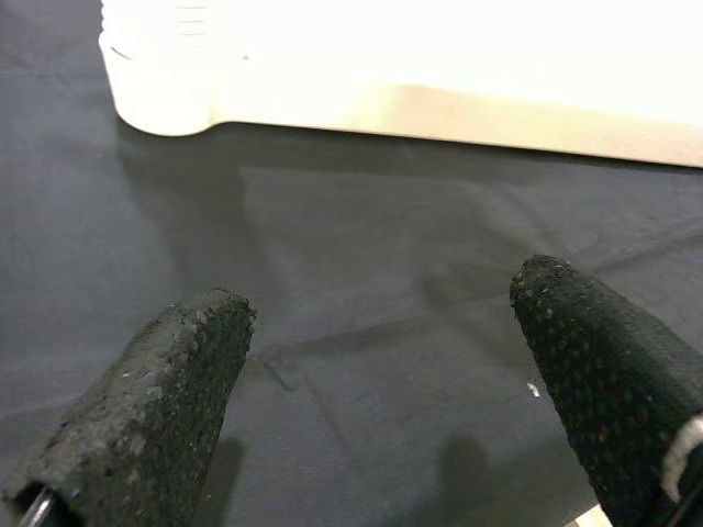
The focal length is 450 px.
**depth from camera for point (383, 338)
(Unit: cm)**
Close to 20.1 cm.

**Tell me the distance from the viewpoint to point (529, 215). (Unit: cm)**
About 28.3 cm.

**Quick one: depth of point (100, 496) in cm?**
Close to 5.4 cm.

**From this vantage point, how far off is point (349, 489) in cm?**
Its depth is about 15.8 cm.

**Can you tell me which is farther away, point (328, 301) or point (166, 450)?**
Looks like point (328, 301).

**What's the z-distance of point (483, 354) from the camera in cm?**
Close to 21.0 cm.

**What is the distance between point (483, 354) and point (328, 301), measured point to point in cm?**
Around 7.7 cm.

